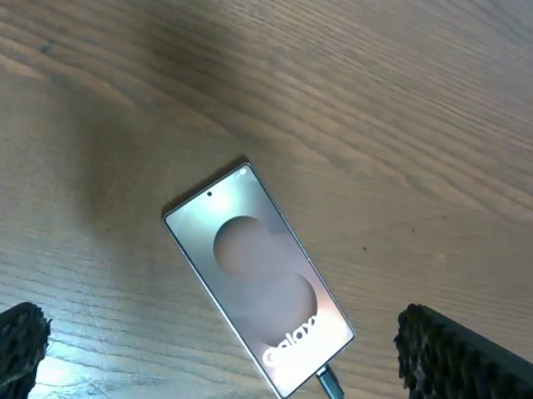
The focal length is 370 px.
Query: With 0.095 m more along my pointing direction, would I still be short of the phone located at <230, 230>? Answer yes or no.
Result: yes
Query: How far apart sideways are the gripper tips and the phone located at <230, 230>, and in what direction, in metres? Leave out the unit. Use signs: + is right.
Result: 0.005
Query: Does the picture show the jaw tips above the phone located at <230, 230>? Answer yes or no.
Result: no
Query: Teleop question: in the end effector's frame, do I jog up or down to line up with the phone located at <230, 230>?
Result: down
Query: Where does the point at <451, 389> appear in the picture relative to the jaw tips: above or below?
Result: below
